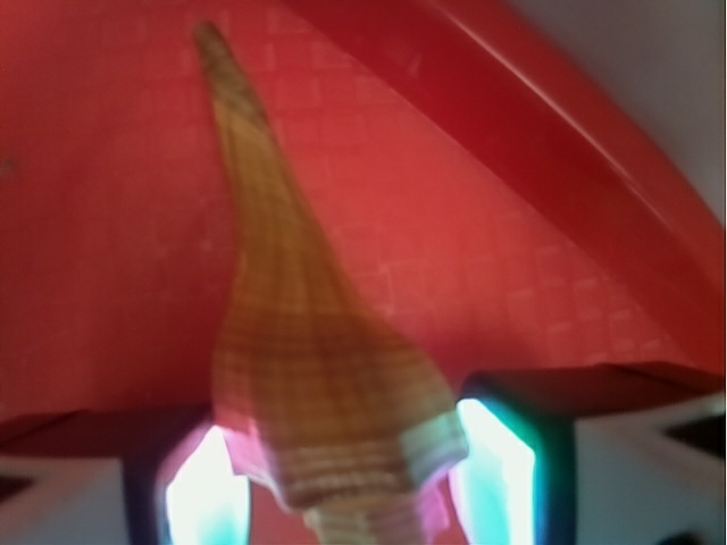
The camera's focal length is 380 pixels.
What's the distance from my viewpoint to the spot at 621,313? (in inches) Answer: 4 in
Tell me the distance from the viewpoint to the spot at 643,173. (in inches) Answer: 3 in
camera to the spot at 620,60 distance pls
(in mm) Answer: 87 mm
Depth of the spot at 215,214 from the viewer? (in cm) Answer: 7 cm
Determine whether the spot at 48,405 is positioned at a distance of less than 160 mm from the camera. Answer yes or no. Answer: Yes
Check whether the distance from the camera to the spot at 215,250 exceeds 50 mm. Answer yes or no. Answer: Yes
